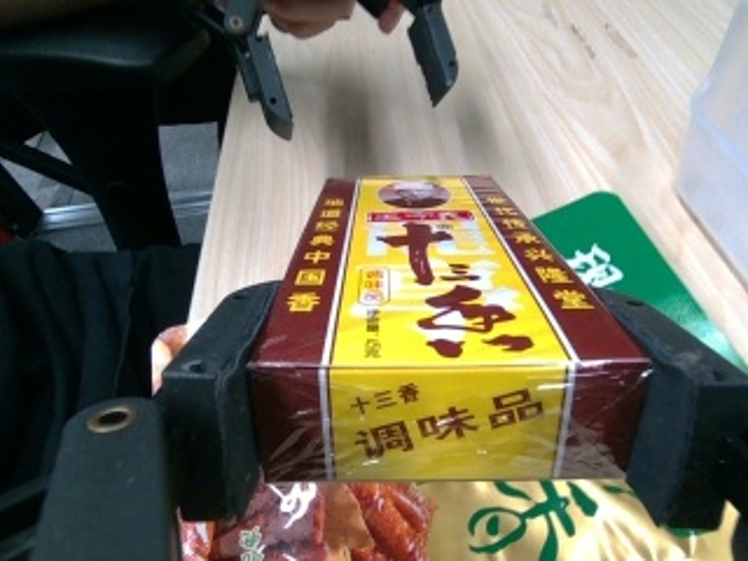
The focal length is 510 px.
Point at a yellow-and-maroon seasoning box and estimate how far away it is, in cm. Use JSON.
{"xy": [447, 365], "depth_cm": 7.6}
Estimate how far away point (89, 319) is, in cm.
30.8
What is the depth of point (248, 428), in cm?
7.7
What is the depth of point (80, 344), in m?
0.29
